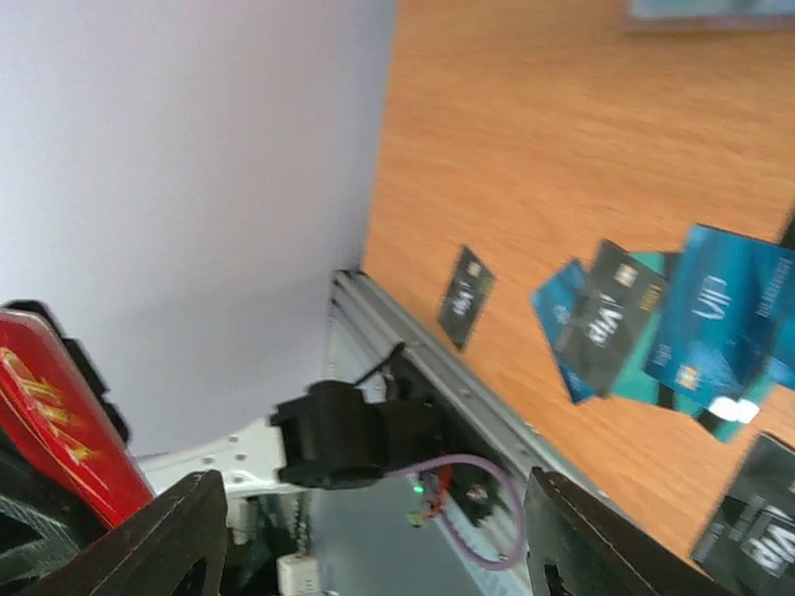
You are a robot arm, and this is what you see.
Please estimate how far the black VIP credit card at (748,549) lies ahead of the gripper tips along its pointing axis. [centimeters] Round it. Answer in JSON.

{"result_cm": 10}

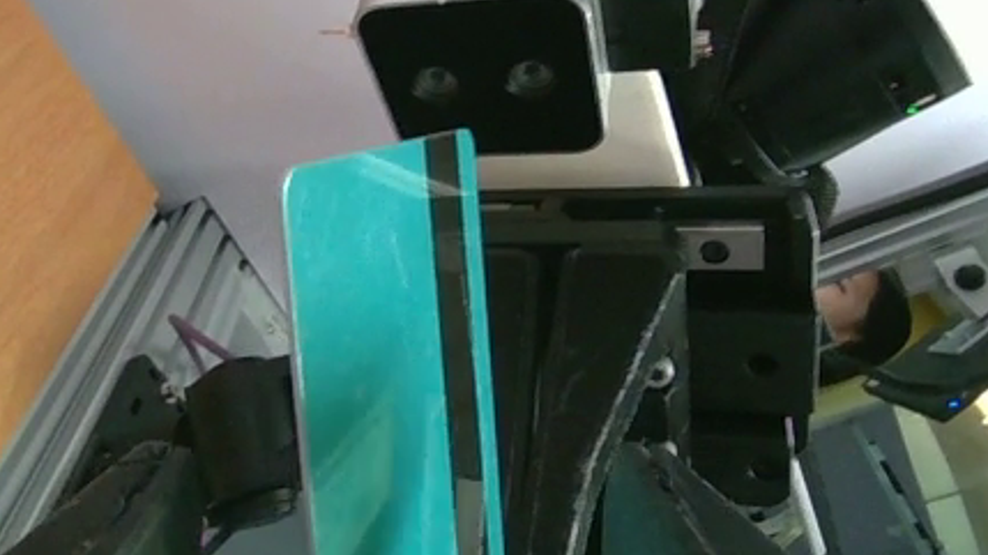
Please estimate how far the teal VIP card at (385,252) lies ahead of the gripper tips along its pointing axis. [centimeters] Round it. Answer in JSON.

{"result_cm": 1}

